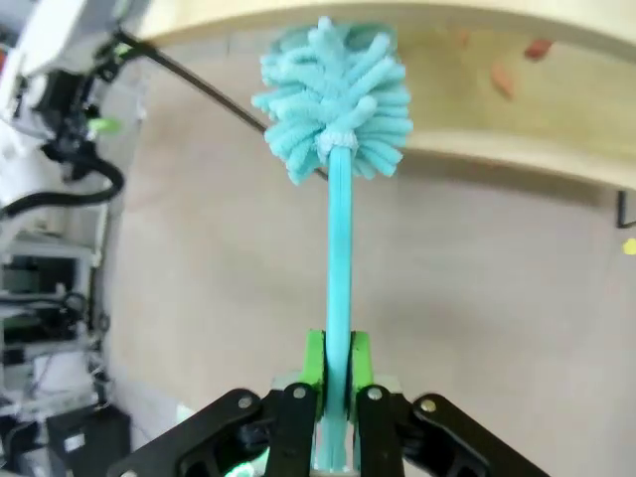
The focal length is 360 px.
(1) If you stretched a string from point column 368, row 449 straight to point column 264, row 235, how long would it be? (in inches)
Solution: 17.9
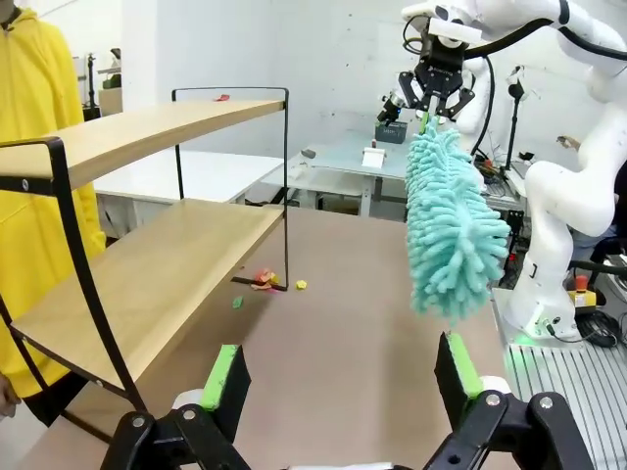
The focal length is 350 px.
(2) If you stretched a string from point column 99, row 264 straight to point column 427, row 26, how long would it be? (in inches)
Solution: 21.6
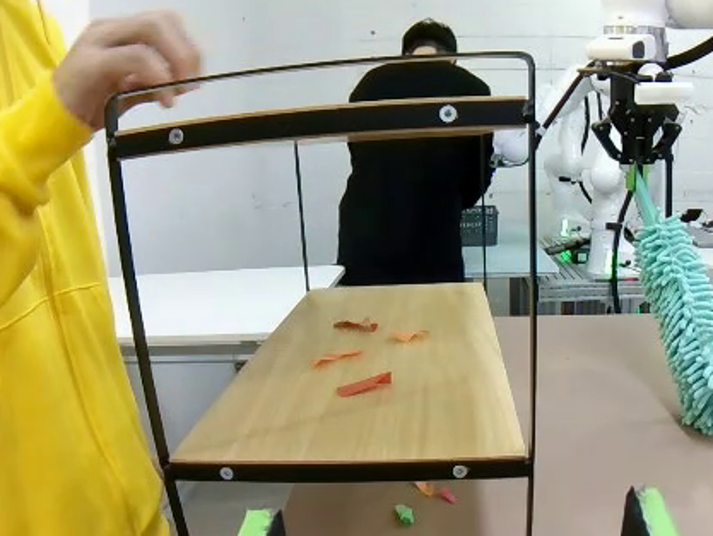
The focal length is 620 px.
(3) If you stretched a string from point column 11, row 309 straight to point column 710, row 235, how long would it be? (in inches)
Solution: 97.4
